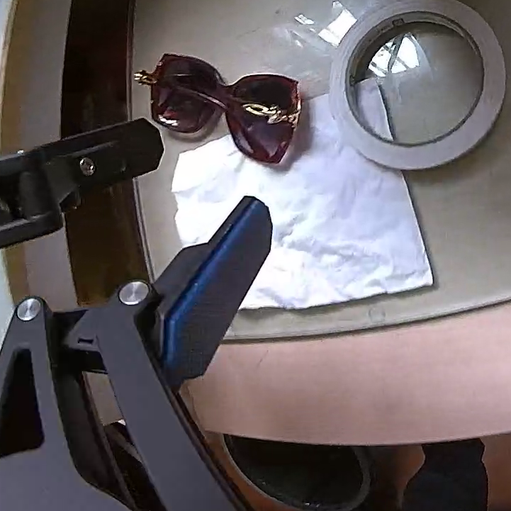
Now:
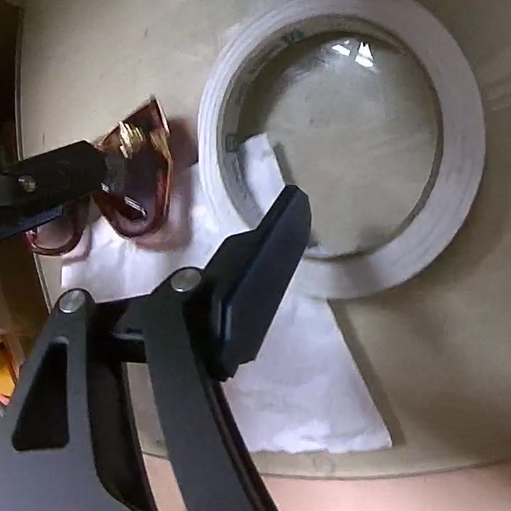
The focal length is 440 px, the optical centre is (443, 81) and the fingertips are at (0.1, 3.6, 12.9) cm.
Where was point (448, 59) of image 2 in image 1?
[489, 41]
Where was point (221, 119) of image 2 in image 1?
[348, 67]
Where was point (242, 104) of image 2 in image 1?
[359, 59]
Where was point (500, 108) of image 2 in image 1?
out of view
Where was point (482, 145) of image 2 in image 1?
[503, 87]
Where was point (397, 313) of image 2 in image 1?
[446, 183]
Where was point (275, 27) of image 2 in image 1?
[387, 16]
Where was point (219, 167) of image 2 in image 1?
[345, 94]
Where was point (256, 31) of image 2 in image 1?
[375, 18]
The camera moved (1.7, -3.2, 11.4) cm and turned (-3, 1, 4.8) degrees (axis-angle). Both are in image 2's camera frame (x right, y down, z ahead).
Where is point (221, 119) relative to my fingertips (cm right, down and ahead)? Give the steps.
In image 1: (348, 67)
Lens distortion: too large to triangulate
Depth ~ 14.3 cm
Right of the camera ~ -8.0 cm
Down from the camera ~ 1.4 cm
Offset = (right, down, depth) - fingertips = (-8.0, 1.4, 14.3) - (0.1, 3.6, 12.9) = (-8.1, -2.2, 1.4) cm
Between the fingers? no
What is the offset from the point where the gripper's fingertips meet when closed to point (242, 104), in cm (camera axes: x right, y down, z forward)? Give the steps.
In image 1: (359, 59)
Lens distortion: too large to triangulate
Depth ~ 14.8 cm
Right of the camera ~ -7.3 cm
Down from the camera ~ 0.8 cm
Offset = (right, down, depth) - fingertips = (-7.3, 0.8, 14.8) - (0.1, 3.6, 12.9) = (-7.4, -2.8, 1.9) cm
Between the fingers? no
